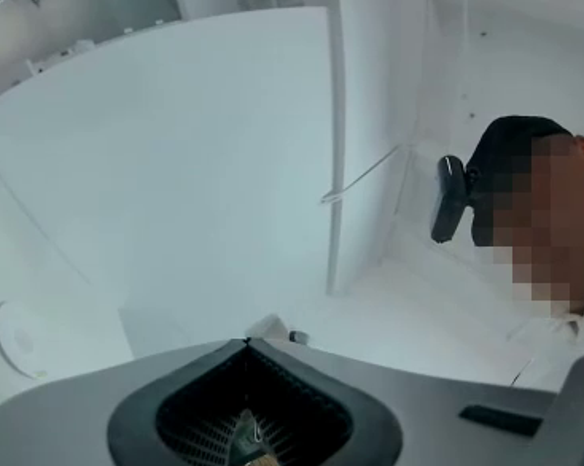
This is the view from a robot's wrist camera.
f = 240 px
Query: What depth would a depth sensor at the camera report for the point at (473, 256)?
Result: 2.29 meters
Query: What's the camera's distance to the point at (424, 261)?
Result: 2.69 meters
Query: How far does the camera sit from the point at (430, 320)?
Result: 2.54 meters
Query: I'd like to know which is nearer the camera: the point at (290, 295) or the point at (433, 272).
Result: The point at (290, 295)
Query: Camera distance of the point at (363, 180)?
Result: 1.78 meters
